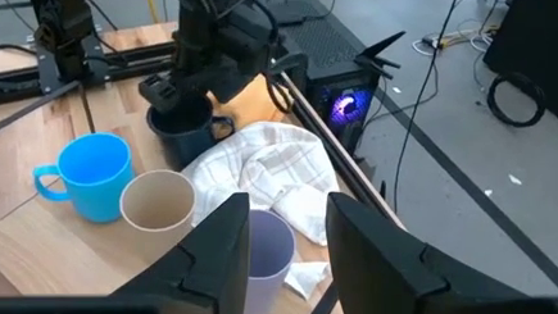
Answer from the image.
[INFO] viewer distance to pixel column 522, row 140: 83.6 inches
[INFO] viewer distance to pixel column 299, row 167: 26.6 inches
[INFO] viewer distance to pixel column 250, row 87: 29.7 inches
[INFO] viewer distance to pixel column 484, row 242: 66.6 inches
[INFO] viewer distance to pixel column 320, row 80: 46.7 inches
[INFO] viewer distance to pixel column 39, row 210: 21.6 inches
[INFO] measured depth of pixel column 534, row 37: 86.0 inches
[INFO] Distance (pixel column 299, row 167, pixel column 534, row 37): 81.6 inches
